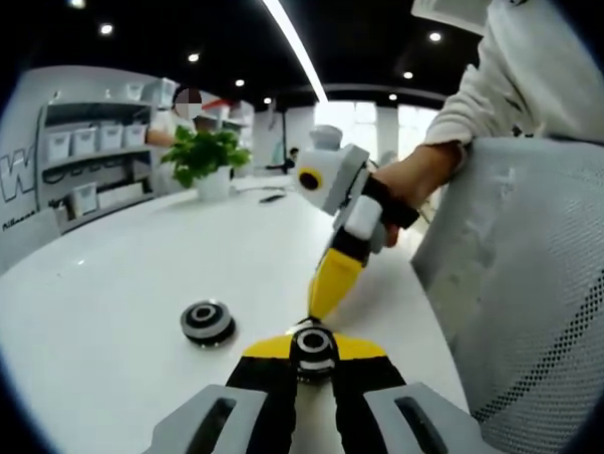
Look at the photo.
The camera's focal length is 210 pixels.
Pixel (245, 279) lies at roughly 0.23 m from the camera.
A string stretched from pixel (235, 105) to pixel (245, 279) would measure 4.47 m.
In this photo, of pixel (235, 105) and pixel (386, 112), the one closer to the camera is pixel (235, 105).
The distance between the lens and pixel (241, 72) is 3.41 m.
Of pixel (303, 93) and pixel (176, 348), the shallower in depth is pixel (176, 348).
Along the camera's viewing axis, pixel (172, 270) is 0.24 m out.
